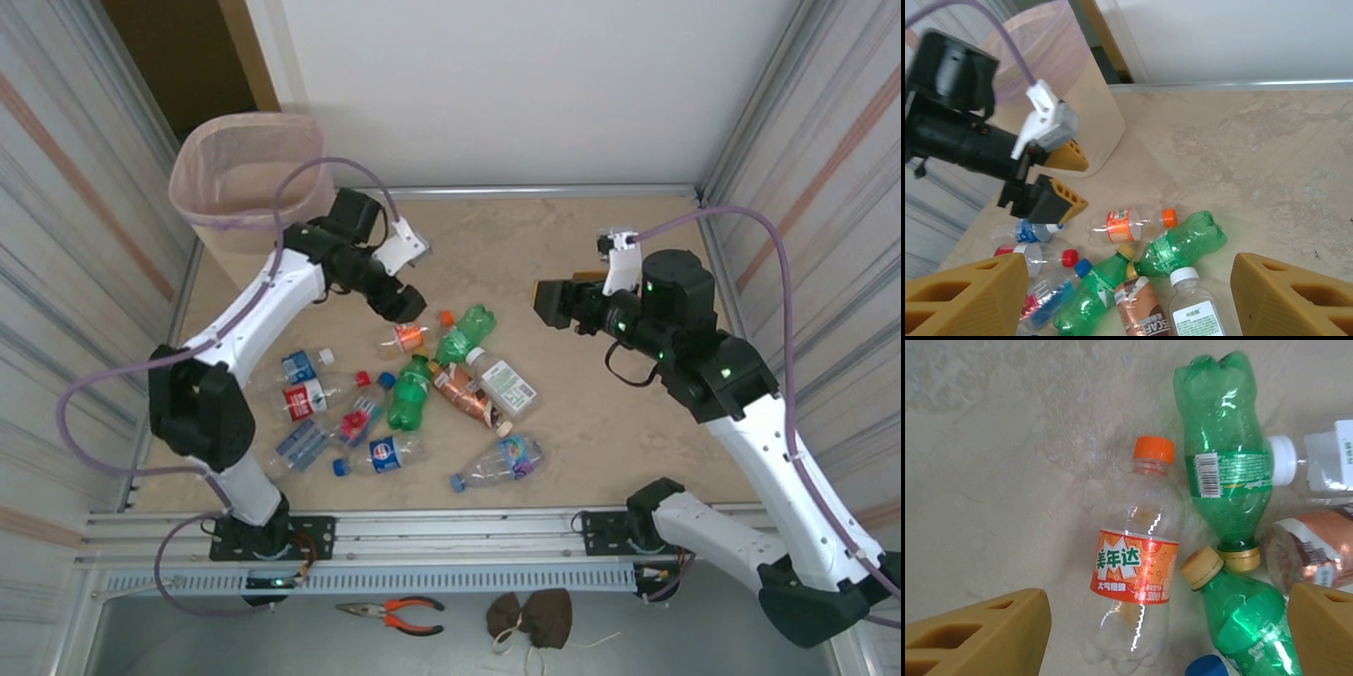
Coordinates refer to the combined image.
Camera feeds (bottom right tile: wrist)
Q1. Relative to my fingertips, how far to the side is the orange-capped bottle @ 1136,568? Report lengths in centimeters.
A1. Left 1.8 cm.

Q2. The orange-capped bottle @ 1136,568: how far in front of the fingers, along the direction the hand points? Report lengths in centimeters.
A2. 9.0 cm.

